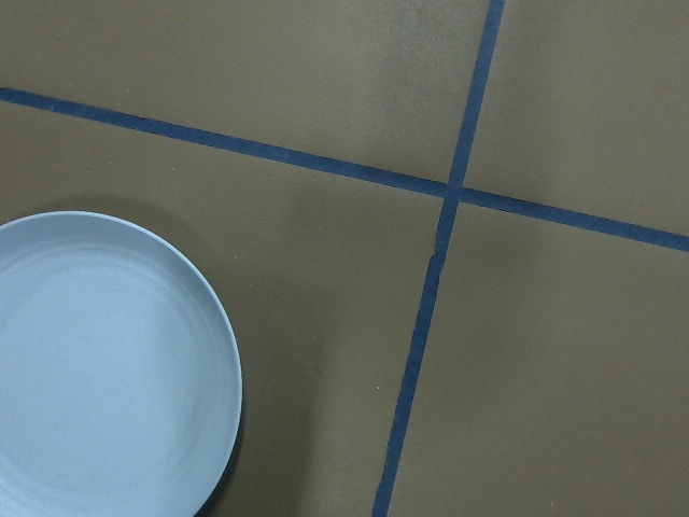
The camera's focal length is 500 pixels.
what is distance of the blue plate at (x=102, y=367) to the camera
Measure in mm. Number only. 338
What's the as-the-crow-flies distance from the point at (x=255, y=21) to the blue plate at (x=102, y=367) in mm? Number only. 261
Checking: how far is the point at (x=24, y=198) from my camera right now in mm? Number only. 350
Length of the straight line joining the point at (x=24, y=198) and the point at (x=668, y=37) in mm? Number only. 459
Roughly how far is the point at (x=446, y=136) from the point at (x=128, y=217) in the actual scene in mm? Number only. 227
Less than 200 millimeters from the camera: is that where the point at (x=255, y=21) is? (Y/N) N.
What's the depth to the point at (x=128, y=217) in mm? Number only. 347
